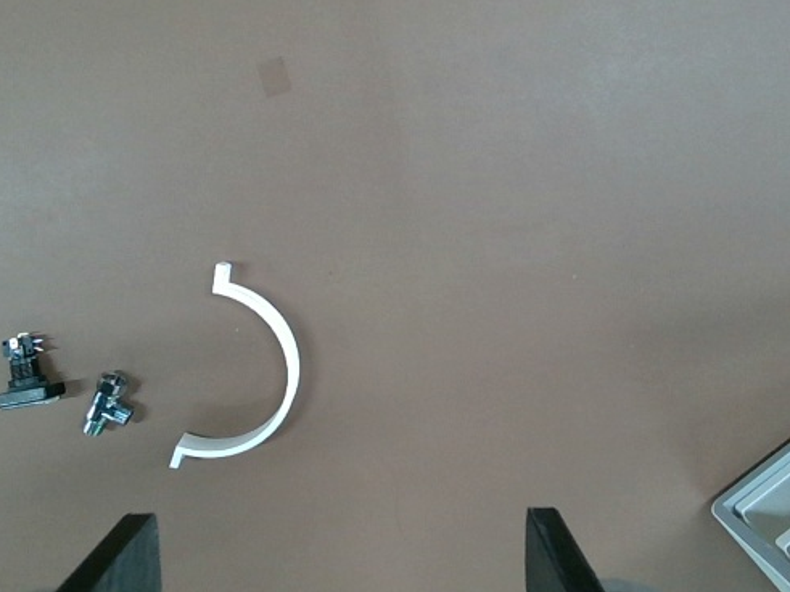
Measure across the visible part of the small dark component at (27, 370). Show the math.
Real size ≈ 6.4 cm
Edge pixels: (27, 333), (27, 404)
Size in the image = 404 − 333 = 71 px
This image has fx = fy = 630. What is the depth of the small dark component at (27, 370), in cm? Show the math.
Depth = focal length × real size ÷ size in the image = 630 × 6.4 ÷ 71 = 56.8 cm
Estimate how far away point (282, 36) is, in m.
0.525
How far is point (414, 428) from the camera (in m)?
0.581
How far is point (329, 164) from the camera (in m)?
0.542
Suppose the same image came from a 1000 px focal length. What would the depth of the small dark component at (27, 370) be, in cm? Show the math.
Depth = focal length × real size ÷ size in the image = 1000 × 6.4 ÷ 71 = 90.1 cm
